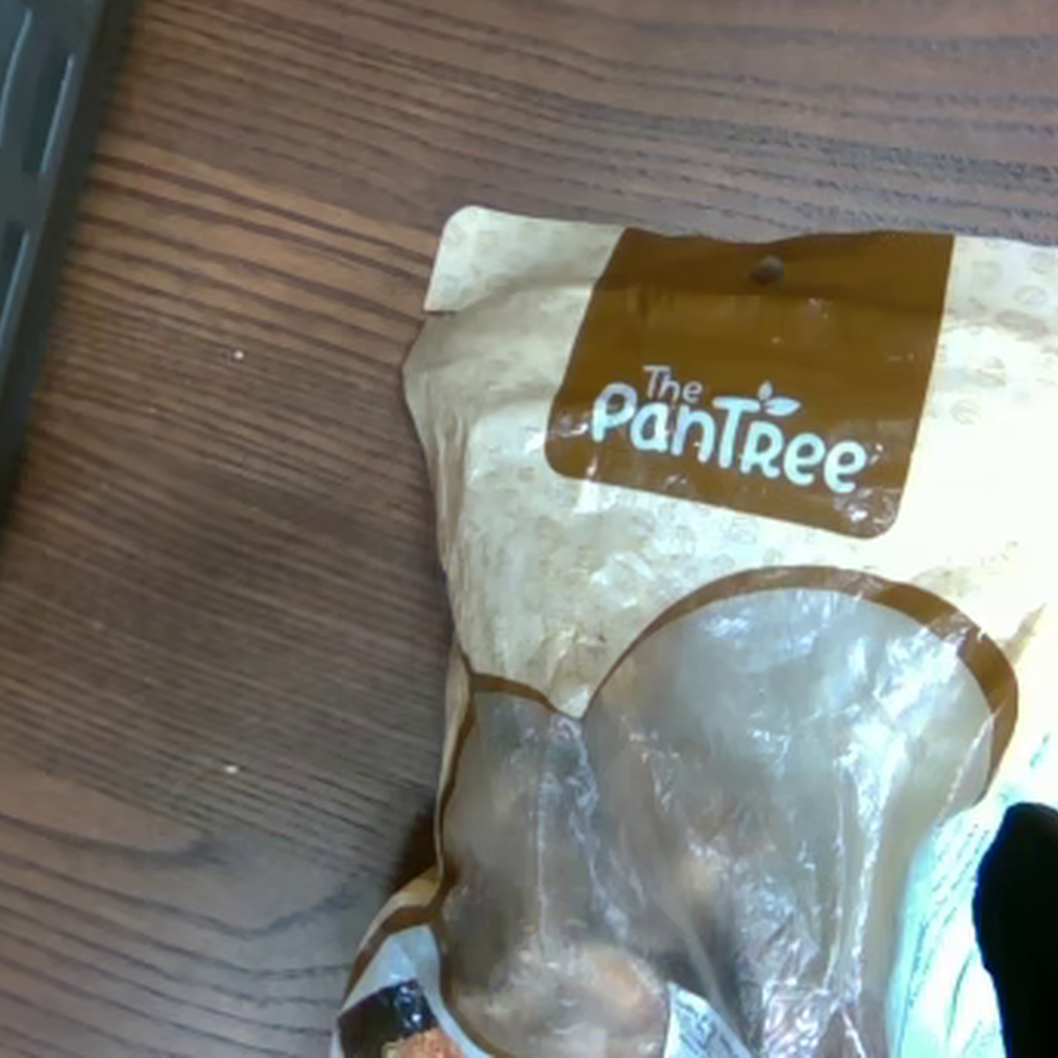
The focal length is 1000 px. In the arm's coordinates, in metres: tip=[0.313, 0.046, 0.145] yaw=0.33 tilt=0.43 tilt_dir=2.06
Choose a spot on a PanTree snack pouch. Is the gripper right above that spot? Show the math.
PanTree snack pouch: pixel (813, 453)
Going straight down, the gripper lands at: (477, 654)
Gap right in the picture ≈ 0.064 m
Gap up in the picture ≈ 0.042 m
Picture right, in the arm's axes = (cos(yaw), sin(yaw)) = (cos(0.33), sin(0.33)) = (0.946, 0.324)
Picture up, in the arm's axes = (-sin(yaw), cos(yaw)) = (-0.324, 0.946)
Move = gap right × picture right + gap up × picture up = 0.064 × (0.946, 0.324) + 0.042 × (-0.324, 0.946) = (0.047, 0.060) m
Target = tip + move = (0.313, 0.046) + (0.047, 0.060) = (0.360, 0.106) m
Length of the move = √(0.047² + 0.060²) = 0.076 m
Lined up (within 0.02 m)? 0.076 ≥ 0.02, so no
